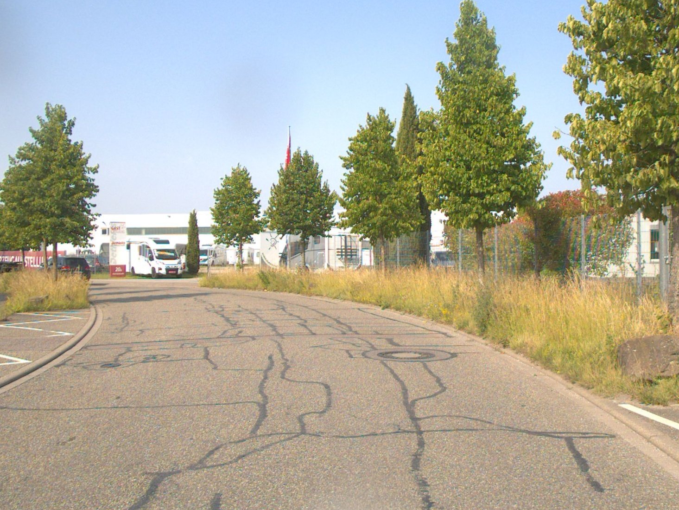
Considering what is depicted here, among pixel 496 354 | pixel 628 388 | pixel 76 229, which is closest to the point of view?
pixel 628 388

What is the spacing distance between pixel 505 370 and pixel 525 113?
829cm

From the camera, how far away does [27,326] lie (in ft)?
52.4

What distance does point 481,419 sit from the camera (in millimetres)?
6765

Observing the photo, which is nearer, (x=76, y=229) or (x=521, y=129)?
(x=521, y=129)

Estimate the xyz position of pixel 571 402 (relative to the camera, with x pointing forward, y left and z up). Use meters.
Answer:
(7.55, -2.37, -1.44)

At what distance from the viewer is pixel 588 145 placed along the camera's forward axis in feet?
27.9

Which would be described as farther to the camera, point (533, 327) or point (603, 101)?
point (533, 327)

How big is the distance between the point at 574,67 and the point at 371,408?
15.2 feet

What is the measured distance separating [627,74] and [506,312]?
4840 millimetres

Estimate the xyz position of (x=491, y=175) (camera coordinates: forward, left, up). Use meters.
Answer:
(15.21, -3.13, 1.55)

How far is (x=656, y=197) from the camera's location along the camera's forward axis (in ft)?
29.0

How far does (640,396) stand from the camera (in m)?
7.24

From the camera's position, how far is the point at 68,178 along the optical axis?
22.9 metres

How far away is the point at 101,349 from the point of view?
12640 millimetres

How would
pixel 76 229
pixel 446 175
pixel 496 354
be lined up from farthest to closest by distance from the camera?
pixel 76 229, pixel 446 175, pixel 496 354

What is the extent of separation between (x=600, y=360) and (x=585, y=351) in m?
0.33

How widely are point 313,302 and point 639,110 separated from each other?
1627cm

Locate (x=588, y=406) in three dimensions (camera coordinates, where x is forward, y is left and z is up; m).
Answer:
(7.24, -2.44, -1.41)

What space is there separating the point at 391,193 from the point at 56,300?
1023 cm

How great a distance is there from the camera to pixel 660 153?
27.8ft

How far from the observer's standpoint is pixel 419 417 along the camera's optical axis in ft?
22.2

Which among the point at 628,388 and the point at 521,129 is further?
the point at 521,129
